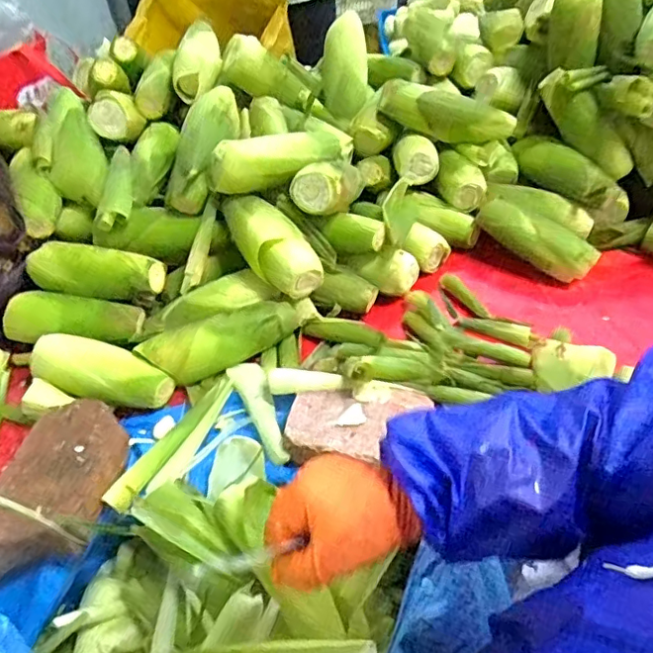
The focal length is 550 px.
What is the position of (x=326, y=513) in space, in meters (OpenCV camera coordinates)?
(0.000, 0.126, 0.370)

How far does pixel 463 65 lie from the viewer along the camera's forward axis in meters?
0.986

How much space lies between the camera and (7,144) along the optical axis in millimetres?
851

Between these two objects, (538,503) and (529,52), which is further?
(529,52)

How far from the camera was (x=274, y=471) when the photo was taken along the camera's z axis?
0.631m

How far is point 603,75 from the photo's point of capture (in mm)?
809

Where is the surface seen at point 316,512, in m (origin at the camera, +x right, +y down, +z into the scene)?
(-0.007, 0.125, 0.371)

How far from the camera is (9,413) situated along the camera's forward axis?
0.707 m

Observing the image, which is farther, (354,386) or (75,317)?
(75,317)

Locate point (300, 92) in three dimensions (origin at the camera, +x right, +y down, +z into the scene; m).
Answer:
(-0.043, -0.388, 0.916)

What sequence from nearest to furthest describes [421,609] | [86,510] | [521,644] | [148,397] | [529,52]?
[521,644], [421,609], [86,510], [148,397], [529,52]

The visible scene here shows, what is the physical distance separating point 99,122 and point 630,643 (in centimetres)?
89.1

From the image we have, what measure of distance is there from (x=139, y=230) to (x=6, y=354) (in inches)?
9.85

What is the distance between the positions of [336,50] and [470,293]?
1.589 ft

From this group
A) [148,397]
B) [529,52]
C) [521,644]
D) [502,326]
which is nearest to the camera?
[521,644]

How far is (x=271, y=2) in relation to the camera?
151.0 centimetres

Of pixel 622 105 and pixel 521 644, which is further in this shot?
pixel 622 105

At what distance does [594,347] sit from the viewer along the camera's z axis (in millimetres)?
711

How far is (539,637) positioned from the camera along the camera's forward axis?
0.273 m

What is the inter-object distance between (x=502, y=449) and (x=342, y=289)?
17.88 inches

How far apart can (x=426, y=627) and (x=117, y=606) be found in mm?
343

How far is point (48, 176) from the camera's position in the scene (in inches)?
31.81

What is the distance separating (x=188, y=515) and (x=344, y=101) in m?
0.736
